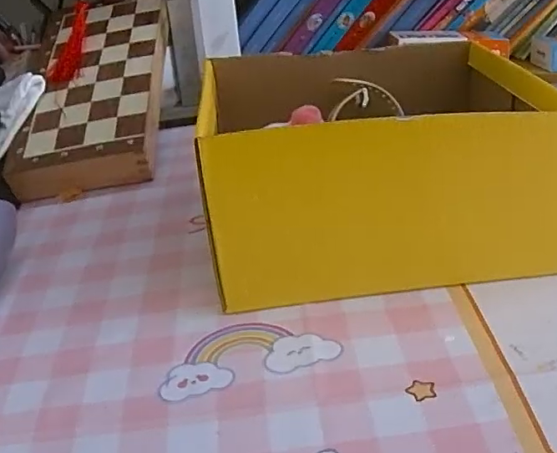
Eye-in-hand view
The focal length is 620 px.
The camera sees pixel (209, 55) at a depth of 701 mm.
The extra depth of pixel (141, 126) over pixel (235, 290) is 200 mm.
The distance from the camera to pixel (10, 407) comes out to 333 mm.
Checking pixel (110, 451) against pixel (163, 331), the farther from the camera turns out to be pixel (163, 331).
By my estimate, pixel (50, 39) is 697 mm from the camera.
The direct distance between pixel (50, 39) and pixel (209, 55) works out to 194 mm.
The vector from pixel (10, 407) to pixel (235, 290) has a length of 154 mm.
